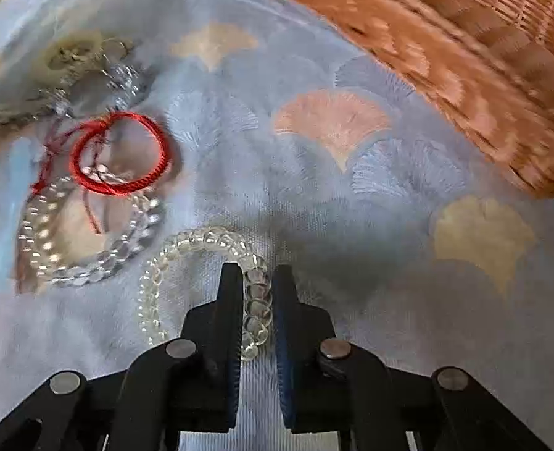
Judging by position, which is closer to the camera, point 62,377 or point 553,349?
point 62,377

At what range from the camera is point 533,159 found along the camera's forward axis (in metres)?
0.14

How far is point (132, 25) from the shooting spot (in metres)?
0.23

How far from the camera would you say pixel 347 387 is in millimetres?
70

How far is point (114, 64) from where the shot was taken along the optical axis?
0.670ft

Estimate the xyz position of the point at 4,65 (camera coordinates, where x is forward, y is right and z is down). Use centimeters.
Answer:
(21.4, -20.6, -11.4)

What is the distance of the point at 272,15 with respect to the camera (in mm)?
230

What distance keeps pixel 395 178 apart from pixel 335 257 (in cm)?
4.9

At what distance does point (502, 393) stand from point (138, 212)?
16.8 centimetres

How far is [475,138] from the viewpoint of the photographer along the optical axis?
0.17m

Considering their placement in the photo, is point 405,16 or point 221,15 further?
point 221,15

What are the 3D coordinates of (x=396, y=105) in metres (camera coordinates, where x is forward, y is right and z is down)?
(0.189, 0.064, -0.062)

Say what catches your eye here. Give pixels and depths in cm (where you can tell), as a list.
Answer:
- clear coil bracelet [197,255]
- wicker basket [536,45]: 21.1 cm
- clear bead bracelet [86,243]
- silvery chain [123,79]
- cream coil hair tie [73,54]
- red cord bracelet [123,153]

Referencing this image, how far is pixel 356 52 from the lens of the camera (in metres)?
0.21

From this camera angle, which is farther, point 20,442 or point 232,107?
point 232,107

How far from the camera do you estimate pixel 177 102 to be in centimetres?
18.9

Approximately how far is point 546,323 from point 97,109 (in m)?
0.25

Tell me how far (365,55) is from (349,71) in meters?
0.02
